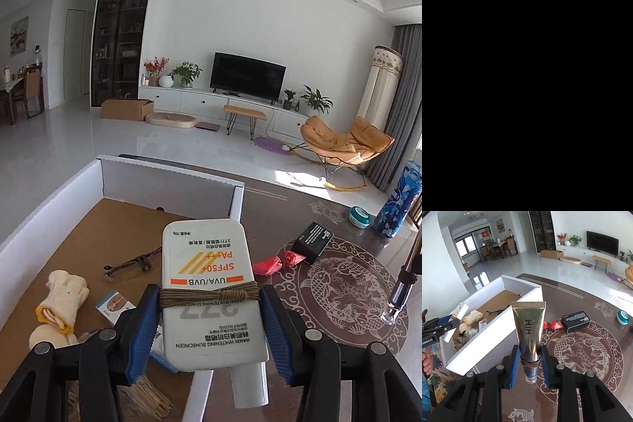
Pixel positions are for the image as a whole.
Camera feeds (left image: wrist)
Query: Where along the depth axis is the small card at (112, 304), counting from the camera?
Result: About 27.5 centimetres.
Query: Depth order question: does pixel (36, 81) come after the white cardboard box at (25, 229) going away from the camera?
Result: Yes
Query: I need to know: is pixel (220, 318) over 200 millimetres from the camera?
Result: No
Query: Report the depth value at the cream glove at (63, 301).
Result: I'd estimate 22.6 centimetres.
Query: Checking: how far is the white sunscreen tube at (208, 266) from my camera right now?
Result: Depth: 12.4 centimetres.
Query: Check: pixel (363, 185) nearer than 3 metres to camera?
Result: Yes
